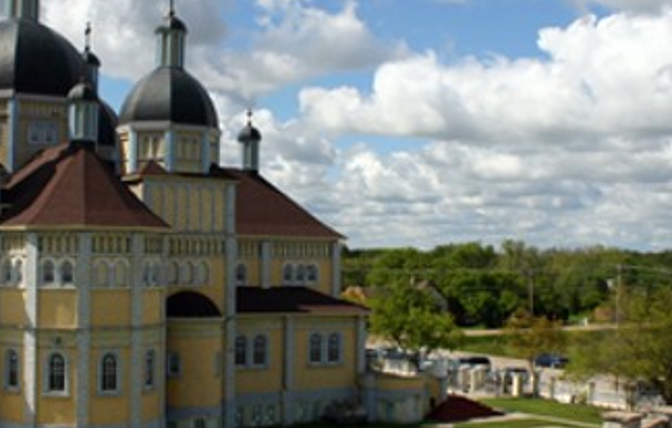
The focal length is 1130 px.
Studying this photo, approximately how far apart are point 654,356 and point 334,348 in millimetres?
12925

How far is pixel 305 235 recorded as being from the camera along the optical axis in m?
44.4

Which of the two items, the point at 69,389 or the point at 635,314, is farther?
the point at 635,314

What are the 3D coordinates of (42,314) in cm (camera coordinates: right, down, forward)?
(-842, 288, 3239)

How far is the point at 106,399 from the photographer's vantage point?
32344 mm

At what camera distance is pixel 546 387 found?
55.9 m

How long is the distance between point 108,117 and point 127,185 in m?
7.53

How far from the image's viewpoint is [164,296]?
35132mm

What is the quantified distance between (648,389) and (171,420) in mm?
22477

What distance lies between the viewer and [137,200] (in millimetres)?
35004

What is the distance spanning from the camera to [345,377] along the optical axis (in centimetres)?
4231

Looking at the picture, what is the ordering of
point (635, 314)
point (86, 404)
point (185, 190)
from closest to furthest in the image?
1. point (86, 404)
2. point (185, 190)
3. point (635, 314)

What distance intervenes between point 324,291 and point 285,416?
255 inches

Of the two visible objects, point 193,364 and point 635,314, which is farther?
point 635,314

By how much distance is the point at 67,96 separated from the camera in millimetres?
39979

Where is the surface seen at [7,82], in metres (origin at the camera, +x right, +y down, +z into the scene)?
(-11.91, -4.77, 40.65)

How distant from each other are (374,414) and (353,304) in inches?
177

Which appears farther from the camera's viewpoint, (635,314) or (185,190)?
(635,314)

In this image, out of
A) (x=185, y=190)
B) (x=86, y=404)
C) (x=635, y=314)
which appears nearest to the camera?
(x=86, y=404)

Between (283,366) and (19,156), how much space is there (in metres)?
12.2

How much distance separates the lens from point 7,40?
4122 centimetres

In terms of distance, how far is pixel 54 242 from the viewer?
32543 mm

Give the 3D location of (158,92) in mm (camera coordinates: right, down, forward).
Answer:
(-6093, -4169, 38541)
